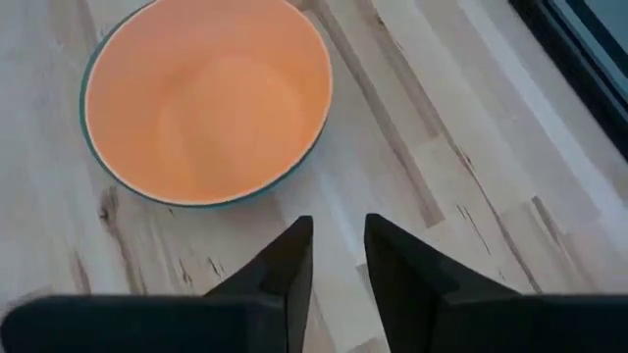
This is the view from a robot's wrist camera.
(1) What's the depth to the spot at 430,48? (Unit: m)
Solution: 0.318
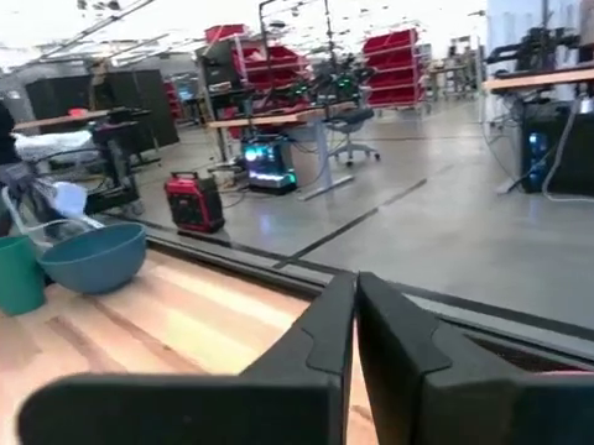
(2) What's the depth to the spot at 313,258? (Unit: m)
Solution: 2.375
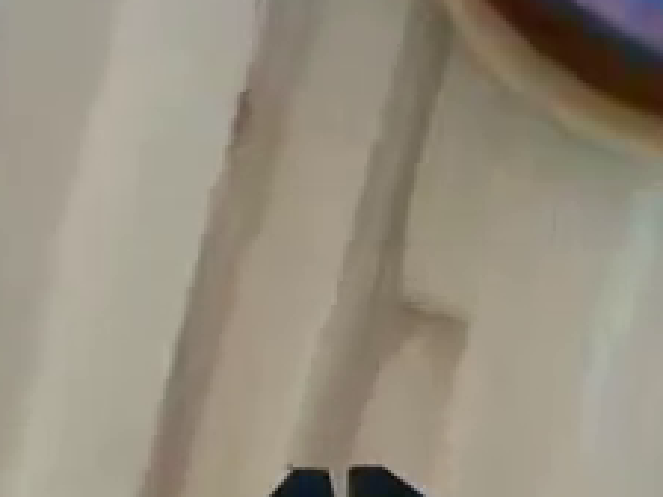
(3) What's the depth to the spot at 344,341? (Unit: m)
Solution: 0.302
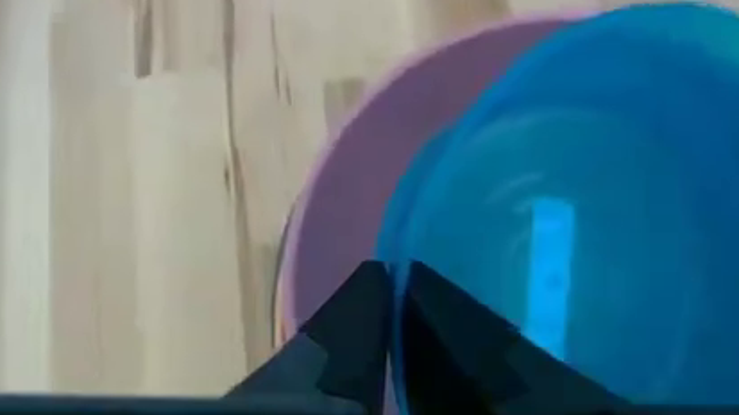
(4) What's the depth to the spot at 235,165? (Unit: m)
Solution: 0.252
